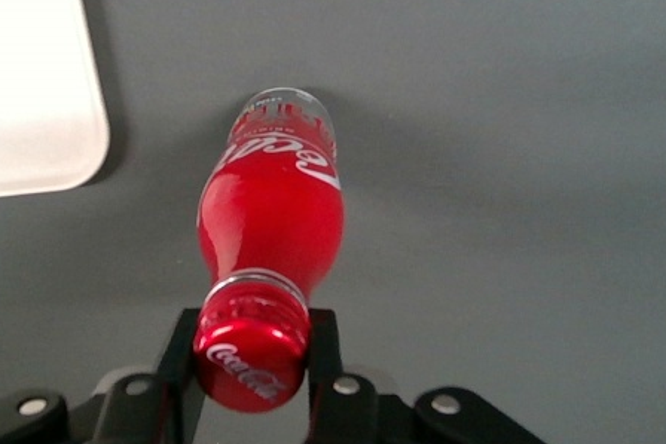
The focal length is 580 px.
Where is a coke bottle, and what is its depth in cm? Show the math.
Pixel: (274, 220)
Opposite edges: (200, 247), (336, 252)
Span in the image = √((336 − 200)² + (252 − 247)²) = 136 px
True span ≈ 4.4 cm
Distance from the camera = focal length × true span ÷ span in the image = 580 × 4.4 ÷ 136 = 18.8 cm
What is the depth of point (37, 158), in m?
0.325
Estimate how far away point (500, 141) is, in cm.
32.1
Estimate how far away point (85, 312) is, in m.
0.356
